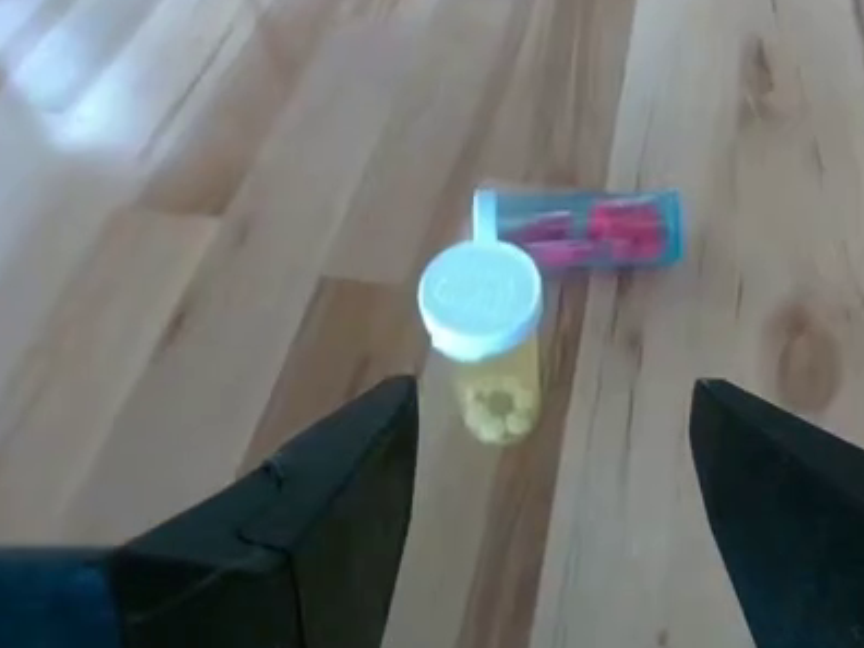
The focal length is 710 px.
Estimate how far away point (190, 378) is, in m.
0.218
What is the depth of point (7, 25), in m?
0.337
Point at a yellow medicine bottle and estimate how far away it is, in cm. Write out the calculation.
Location: (483, 284)
Endpoints: (433, 342), (537, 342)
Apparent size = 537 - 433 = 104 px
Real size ≈ 2.3 cm
Depth = focal length * real size / apparent size = 710 * 2.3 / 104 = 15.7 cm
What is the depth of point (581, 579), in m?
0.177
